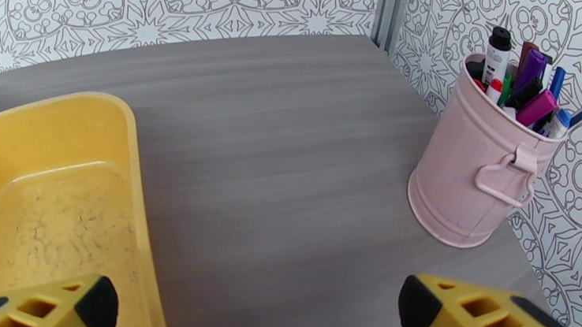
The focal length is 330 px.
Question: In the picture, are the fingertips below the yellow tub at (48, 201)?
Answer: Yes.

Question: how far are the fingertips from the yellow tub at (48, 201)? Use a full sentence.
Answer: The gap from the gripper tips to the yellow tub is around 0.210m.

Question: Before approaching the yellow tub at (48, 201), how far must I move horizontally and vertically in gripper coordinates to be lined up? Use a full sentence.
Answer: The sideways and vertical offset from the gripper's axis to the yellow tub at (48, 201) is 0.171m left and 0.058m down.

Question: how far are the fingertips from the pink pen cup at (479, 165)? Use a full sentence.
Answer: The gap from the gripper tips to the pink pen cup at (479, 165) is around 0.156m.

